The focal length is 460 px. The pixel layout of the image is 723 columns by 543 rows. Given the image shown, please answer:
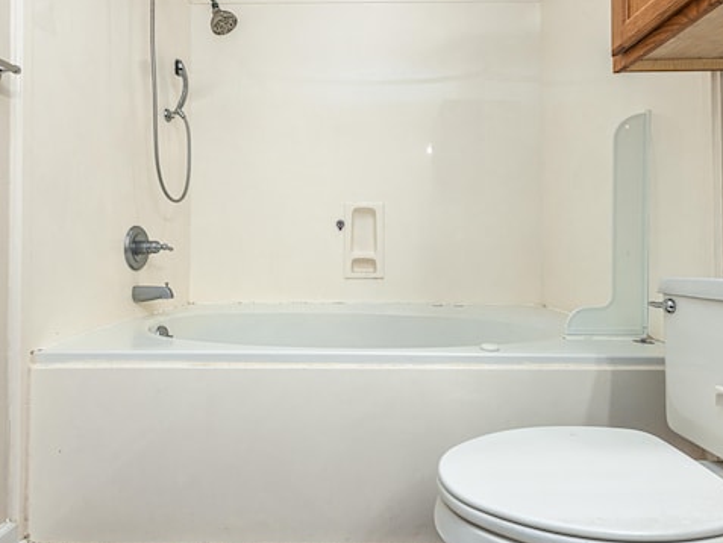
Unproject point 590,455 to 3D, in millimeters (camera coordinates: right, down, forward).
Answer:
(368, 295, 713)

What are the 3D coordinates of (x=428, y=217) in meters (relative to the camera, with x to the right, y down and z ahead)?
(0.32, -0.25, 2.12)

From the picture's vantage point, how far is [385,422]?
3.52 ft

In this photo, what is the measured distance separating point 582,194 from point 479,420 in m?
1.06

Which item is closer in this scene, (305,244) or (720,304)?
(720,304)

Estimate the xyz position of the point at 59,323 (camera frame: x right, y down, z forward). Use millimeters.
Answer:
(-807, 141, 1283)

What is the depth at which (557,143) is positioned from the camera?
1.91 m

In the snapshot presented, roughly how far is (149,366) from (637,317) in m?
1.30

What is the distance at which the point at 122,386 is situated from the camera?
111 centimetres

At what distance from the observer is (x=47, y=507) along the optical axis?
1125mm

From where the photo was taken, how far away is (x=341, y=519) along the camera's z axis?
1089mm

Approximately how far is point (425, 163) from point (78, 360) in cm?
155

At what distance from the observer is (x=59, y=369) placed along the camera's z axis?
113 centimetres

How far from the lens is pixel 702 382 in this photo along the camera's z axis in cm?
76

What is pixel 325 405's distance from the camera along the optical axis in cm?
108

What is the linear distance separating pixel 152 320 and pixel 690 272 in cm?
165

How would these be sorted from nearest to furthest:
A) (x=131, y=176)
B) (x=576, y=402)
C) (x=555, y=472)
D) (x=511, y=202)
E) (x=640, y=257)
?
(x=555, y=472), (x=576, y=402), (x=640, y=257), (x=131, y=176), (x=511, y=202)

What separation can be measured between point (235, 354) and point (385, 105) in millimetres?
1457

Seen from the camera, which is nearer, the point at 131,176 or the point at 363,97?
the point at 131,176

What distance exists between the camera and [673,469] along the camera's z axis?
2.16 ft

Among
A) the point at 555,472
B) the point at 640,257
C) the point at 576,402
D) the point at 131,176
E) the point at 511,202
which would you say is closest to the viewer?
the point at 555,472

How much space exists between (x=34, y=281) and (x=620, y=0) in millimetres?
1505

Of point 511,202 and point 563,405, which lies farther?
point 511,202
